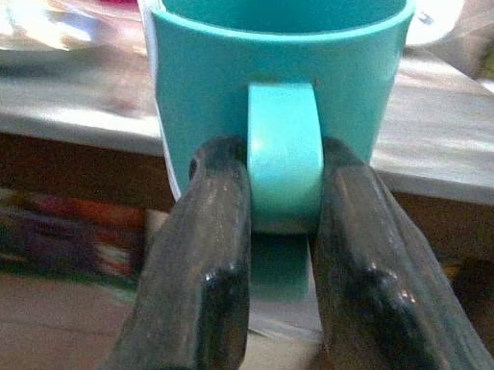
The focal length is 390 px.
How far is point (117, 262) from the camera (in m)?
0.936
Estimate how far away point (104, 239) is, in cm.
90.5
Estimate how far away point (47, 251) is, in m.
0.921
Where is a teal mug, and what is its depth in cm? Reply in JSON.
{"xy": [276, 52], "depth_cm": 8.1}
